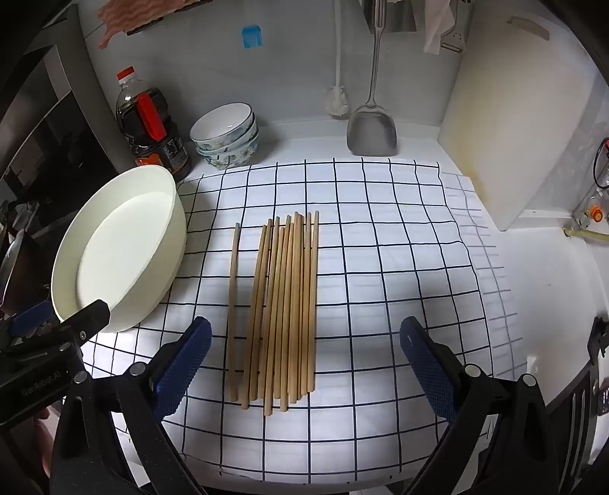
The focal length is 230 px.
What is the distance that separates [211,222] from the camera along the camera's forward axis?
33.6 centimetres

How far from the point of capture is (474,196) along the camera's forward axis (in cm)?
33.3

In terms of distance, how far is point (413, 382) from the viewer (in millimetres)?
212

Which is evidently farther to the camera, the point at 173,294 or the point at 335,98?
the point at 335,98

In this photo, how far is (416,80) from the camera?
32.4cm

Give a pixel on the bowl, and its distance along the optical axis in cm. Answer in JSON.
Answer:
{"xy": [118, 243], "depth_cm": 30.3}

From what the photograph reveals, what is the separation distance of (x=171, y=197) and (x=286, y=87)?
0.289m

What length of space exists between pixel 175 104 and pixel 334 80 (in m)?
0.315

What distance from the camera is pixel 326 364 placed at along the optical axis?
0.763 feet

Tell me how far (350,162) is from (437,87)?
28.3cm

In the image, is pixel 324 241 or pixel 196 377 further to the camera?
pixel 324 241

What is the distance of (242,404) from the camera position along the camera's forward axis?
210 millimetres

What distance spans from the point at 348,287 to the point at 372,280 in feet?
0.106

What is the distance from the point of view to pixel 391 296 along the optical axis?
0.878ft

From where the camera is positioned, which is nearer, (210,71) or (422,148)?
(210,71)

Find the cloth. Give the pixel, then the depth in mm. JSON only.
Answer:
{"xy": [380, 304], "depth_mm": 264}

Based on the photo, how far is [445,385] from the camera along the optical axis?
0.064 meters

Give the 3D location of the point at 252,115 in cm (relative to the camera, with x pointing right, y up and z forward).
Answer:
(-8.9, 24.0, 33.2)

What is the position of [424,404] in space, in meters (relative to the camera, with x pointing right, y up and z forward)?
(0.130, -0.158, 0.196)

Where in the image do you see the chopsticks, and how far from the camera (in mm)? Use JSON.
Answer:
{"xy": [281, 304], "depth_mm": 266}
